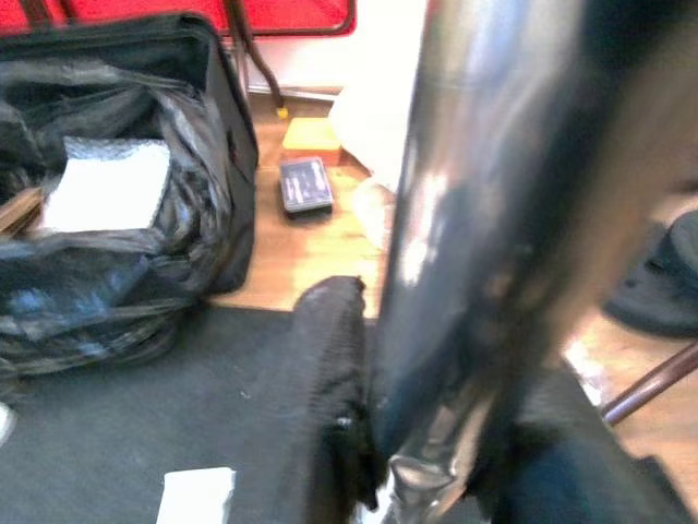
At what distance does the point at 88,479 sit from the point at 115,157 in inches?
17.12

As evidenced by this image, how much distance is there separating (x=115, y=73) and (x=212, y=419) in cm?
51.8

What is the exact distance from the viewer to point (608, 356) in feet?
1.947

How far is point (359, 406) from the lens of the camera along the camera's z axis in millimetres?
62

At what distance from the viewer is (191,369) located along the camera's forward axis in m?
0.594

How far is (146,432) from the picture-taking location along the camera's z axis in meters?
0.538

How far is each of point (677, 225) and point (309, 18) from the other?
748 mm

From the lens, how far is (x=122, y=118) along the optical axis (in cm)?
62.8

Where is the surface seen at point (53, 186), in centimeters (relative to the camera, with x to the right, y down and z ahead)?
(-45.7, -10.9, 68.1)

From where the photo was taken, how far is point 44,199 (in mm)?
620

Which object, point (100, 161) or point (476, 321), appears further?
point (100, 161)

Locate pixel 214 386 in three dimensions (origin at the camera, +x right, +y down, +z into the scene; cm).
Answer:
(-17.6, 17.0, 57.5)

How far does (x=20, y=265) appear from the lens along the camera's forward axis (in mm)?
504

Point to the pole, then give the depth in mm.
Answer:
(479, 218), 47 mm

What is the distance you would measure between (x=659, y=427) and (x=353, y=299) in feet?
2.002

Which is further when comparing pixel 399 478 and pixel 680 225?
pixel 680 225

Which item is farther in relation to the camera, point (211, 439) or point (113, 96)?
point (113, 96)

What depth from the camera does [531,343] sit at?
5.4cm
